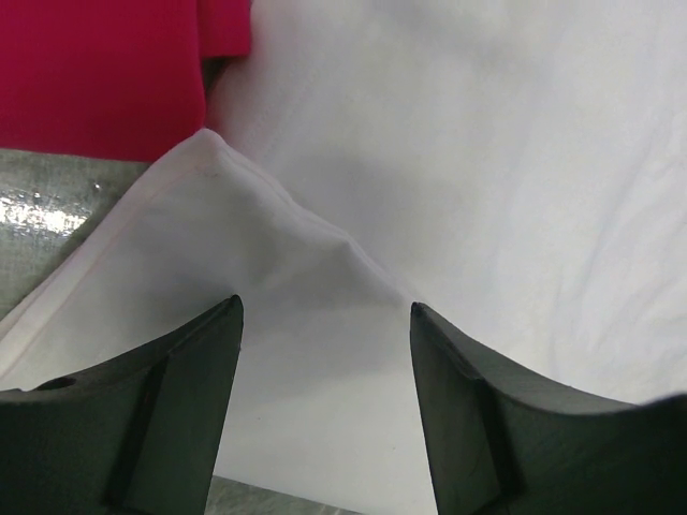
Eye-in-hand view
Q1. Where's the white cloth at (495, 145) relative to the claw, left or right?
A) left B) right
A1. B

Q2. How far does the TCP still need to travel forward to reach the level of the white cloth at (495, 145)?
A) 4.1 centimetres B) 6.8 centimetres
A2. B

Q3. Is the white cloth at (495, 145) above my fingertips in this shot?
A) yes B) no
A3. A

